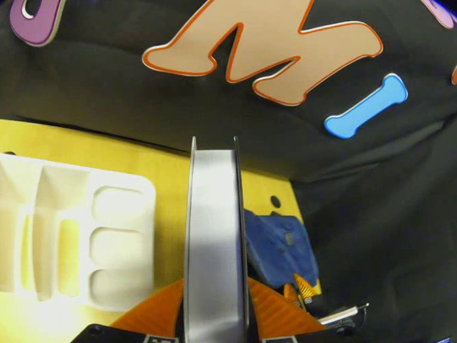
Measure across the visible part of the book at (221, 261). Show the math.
Actual size ≈ 2.9 cm
Edge pixels: (184, 261), (245, 261)
Apparent size = 245 - 184 = 61 px
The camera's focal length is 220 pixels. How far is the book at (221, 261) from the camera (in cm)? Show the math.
Distance from the camera = focal length × actual size / apparent size = 220 × 2.9 / 61 = 10.5 cm
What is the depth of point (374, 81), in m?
0.29
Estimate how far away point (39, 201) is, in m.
0.27
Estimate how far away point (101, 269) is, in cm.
24.8
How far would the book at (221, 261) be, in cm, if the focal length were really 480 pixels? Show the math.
Distance from the camera = focal length × actual size / apparent size = 480 × 2.9 / 61 = 22.8 cm
